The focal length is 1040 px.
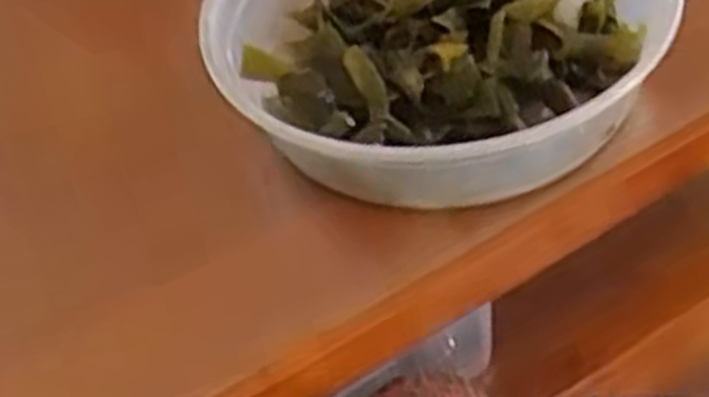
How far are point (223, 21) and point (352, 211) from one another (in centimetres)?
12.8

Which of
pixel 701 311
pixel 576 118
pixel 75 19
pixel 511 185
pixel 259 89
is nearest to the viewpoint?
pixel 576 118

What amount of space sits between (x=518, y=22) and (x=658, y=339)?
254 millimetres

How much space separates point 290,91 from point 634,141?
18.2 centimetres

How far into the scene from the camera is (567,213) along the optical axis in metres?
0.51

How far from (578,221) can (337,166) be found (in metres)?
0.13

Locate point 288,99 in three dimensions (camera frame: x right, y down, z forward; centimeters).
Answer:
(-3.3, -5.1, 53.0)

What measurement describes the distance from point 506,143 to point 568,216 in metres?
0.08

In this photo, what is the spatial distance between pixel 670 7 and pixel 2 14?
2.166ft

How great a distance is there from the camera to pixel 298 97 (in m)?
0.53

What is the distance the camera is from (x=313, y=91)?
1.732 ft

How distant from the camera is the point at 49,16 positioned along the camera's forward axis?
96.6cm

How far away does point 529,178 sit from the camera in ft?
1.63

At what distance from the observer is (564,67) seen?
0.54 m

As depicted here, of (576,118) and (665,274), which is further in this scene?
(665,274)

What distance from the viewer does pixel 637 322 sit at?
67.8cm

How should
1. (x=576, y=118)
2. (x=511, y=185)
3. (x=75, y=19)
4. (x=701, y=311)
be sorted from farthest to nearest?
(x=75, y=19) → (x=701, y=311) → (x=511, y=185) → (x=576, y=118)

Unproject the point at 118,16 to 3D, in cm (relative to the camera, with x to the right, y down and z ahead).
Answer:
(-21.7, -16.8, 96.9)

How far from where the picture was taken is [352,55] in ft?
1.72

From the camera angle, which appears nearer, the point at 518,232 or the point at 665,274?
the point at 518,232

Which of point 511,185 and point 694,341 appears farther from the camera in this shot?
point 694,341

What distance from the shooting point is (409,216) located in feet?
1.68

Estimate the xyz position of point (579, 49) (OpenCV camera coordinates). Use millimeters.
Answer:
(119, -79, 538)
